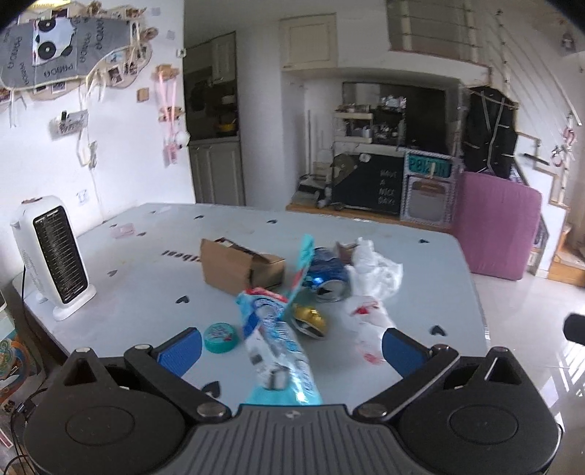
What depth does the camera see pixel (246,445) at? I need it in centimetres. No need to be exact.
5 centimetres

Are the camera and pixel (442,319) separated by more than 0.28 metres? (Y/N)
Y

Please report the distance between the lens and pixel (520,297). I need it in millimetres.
1556 millimetres

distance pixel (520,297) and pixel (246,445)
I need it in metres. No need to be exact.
2.32 metres

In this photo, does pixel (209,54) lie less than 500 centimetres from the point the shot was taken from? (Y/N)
Y

